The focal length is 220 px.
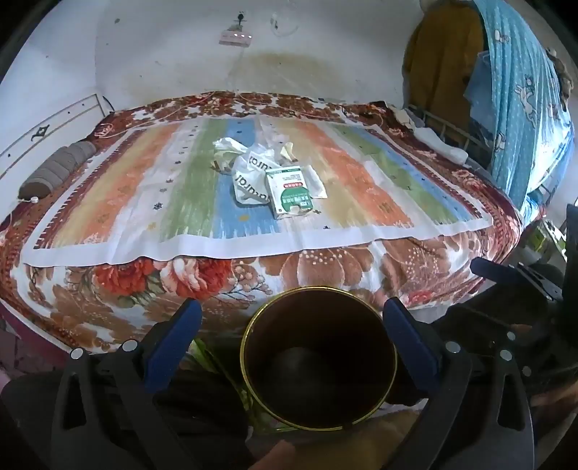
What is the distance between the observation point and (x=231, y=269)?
0.332 metres

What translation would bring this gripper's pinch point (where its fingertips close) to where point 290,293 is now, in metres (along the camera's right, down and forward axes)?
(-0.004, 0.057, 0.235)

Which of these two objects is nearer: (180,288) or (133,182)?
(180,288)

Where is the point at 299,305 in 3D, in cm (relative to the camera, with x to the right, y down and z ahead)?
(1.2, 12.2, 39.6)

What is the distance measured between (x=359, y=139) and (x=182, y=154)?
73.3 cm

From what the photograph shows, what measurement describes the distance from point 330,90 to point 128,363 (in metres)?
1.550

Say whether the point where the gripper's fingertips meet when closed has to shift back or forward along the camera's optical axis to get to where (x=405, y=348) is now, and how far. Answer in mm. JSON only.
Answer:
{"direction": "back", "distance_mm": 57}

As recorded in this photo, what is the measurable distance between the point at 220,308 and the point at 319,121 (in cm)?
103.9

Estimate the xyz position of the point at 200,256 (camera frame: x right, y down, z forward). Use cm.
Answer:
(-14.5, 2.8, 32.8)

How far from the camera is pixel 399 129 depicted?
3.732ft

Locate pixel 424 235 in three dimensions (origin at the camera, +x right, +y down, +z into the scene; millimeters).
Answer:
(300, -8, 443)

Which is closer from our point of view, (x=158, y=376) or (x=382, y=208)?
(x=158, y=376)

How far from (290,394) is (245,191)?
1.511ft

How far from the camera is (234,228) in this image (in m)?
0.385

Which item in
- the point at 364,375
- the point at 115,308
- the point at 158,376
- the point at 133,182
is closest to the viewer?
the point at 158,376

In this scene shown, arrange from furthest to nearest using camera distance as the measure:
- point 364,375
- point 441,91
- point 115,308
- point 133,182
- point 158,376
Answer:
point 441,91
point 133,182
point 364,375
point 115,308
point 158,376

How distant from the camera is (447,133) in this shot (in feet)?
3.209

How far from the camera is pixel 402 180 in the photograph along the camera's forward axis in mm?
639

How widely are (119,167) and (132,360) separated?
28.80 inches

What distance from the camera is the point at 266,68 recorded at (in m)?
1.039

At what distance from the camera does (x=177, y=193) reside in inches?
17.44

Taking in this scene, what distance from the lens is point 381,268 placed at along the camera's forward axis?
397mm

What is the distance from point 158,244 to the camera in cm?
32.6

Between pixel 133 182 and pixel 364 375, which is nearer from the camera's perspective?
pixel 364 375

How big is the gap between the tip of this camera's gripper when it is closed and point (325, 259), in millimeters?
244

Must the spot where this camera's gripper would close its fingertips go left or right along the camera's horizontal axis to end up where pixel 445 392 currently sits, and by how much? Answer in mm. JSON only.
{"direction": "right", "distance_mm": 45}

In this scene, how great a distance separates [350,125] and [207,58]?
3.095 ft
